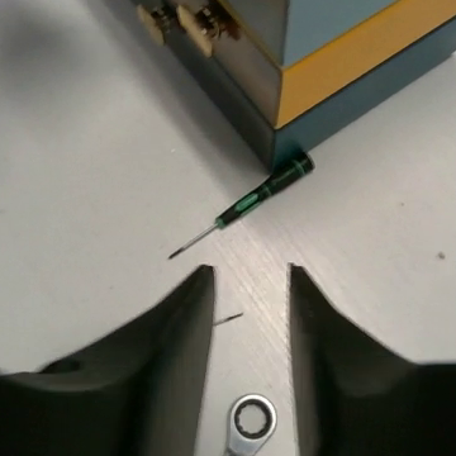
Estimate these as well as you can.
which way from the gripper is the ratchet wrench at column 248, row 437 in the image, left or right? left
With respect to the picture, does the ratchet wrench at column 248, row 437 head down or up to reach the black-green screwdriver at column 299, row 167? up
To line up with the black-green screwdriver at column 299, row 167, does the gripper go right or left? right
